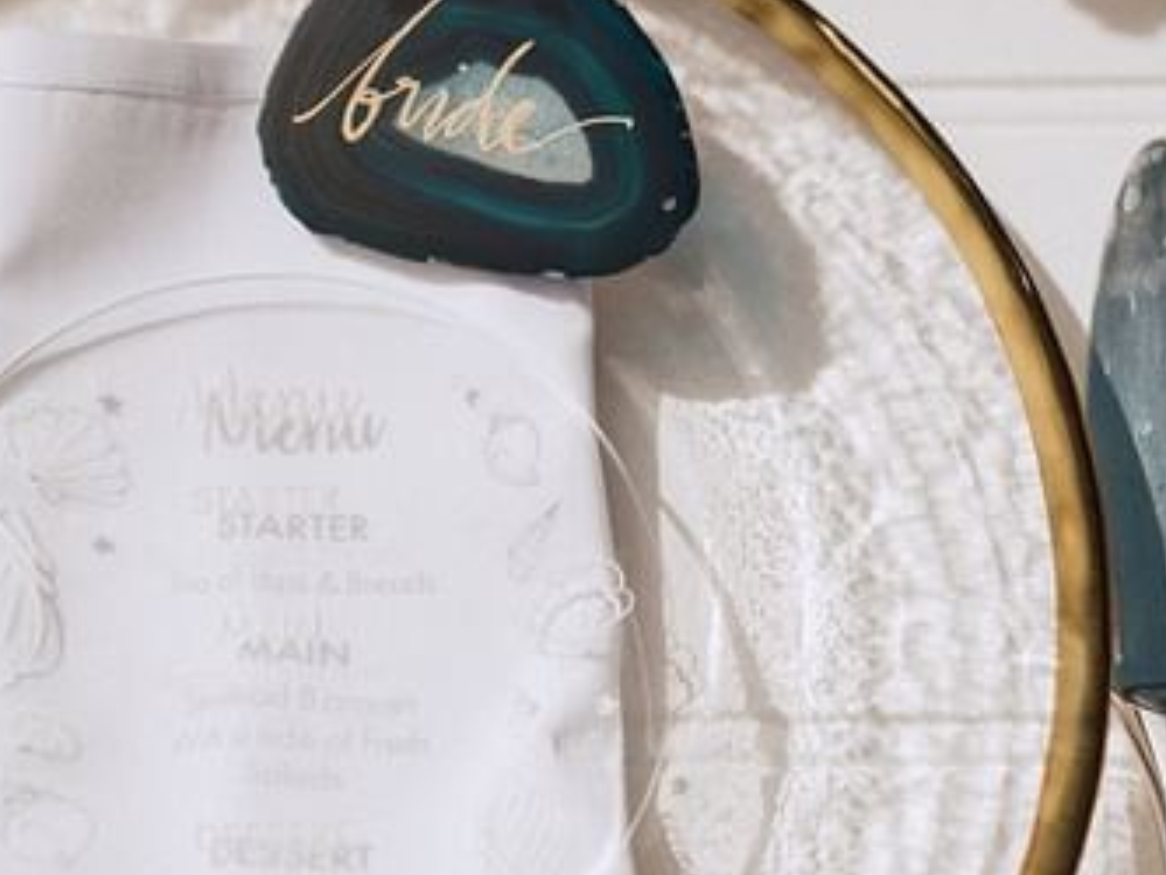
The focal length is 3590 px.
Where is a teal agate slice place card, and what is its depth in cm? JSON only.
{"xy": [477, 113], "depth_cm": 68.1}
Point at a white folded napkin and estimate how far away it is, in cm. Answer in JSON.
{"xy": [271, 694], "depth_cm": 65.7}
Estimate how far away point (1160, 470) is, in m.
0.693
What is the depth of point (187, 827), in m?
0.651
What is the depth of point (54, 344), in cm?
67.9
